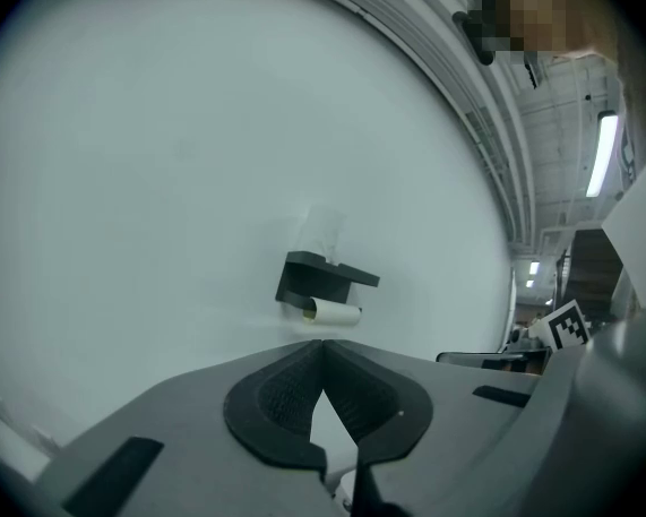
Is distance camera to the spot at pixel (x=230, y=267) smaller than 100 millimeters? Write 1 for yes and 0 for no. 0
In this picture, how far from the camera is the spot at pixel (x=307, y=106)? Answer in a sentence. The distance between the lens and the spot at pixel (x=307, y=106) is 334 millimeters.
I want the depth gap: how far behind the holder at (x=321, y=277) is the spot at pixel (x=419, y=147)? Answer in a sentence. The distance from the camera to the spot at pixel (x=419, y=147) exceeds that to the holder at (x=321, y=277) by 219 millimeters.
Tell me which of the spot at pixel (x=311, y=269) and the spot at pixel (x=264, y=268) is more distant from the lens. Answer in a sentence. Comparing the spot at pixel (x=311, y=269) with the spot at pixel (x=264, y=268), the object at greater depth is the spot at pixel (x=311, y=269).
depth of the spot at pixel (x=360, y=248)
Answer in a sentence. The spot at pixel (x=360, y=248) is at a depth of 409 millimeters.
